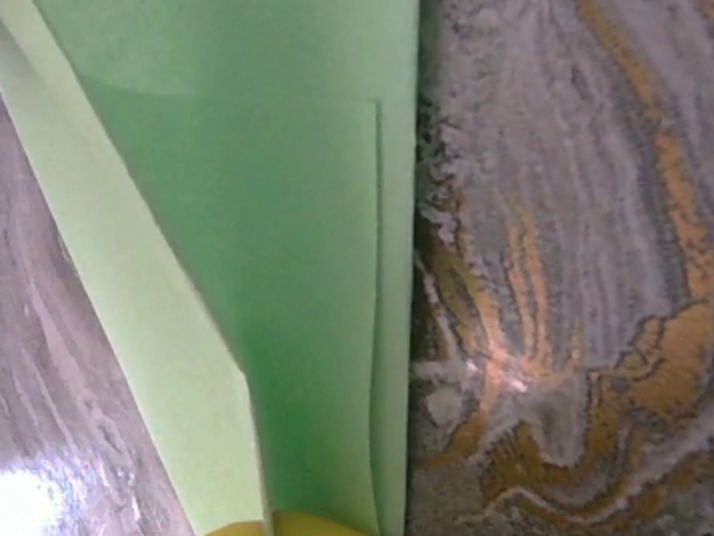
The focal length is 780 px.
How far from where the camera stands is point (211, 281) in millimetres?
98

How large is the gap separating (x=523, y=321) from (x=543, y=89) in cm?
2.0

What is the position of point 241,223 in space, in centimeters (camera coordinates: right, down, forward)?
(-1.4, -0.5, 9.3)

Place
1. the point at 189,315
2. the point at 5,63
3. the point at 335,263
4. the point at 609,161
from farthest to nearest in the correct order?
the point at 5,63
the point at 189,315
the point at 335,263
the point at 609,161

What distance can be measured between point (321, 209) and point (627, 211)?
1.27 inches

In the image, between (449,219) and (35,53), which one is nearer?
(449,219)

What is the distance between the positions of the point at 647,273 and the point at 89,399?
103 millimetres

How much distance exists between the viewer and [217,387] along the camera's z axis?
0.345 ft

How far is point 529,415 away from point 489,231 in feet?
0.056

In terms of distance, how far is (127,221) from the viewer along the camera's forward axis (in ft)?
0.376

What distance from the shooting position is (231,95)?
90 mm

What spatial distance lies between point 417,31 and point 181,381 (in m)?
0.062

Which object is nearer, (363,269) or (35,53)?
(363,269)

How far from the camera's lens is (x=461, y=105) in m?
0.072

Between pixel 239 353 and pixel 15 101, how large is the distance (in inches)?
2.90

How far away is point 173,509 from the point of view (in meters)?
0.120

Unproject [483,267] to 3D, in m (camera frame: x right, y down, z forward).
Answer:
(0.011, 0.000, 0.073)

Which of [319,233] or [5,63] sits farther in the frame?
[5,63]

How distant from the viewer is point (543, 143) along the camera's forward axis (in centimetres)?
6.7

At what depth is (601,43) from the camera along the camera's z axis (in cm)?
6.3

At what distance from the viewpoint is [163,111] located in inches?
3.90

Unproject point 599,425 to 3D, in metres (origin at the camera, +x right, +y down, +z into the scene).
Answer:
(0.020, 0.013, 0.068)

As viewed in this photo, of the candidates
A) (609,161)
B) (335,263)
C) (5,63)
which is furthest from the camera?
(5,63)
